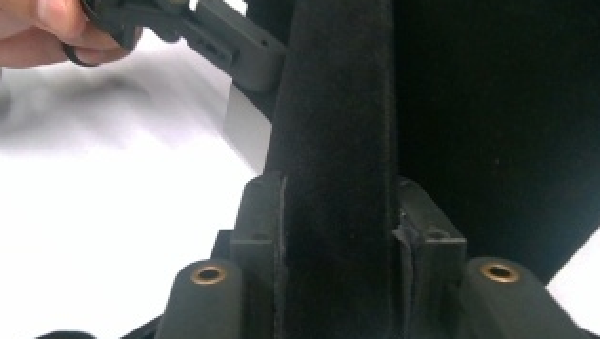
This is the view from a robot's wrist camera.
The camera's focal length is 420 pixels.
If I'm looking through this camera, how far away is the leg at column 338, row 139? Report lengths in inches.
3.5 in.
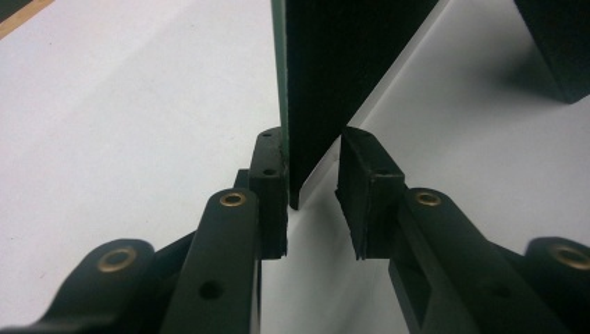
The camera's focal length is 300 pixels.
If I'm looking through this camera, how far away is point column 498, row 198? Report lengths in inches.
4.4 in.
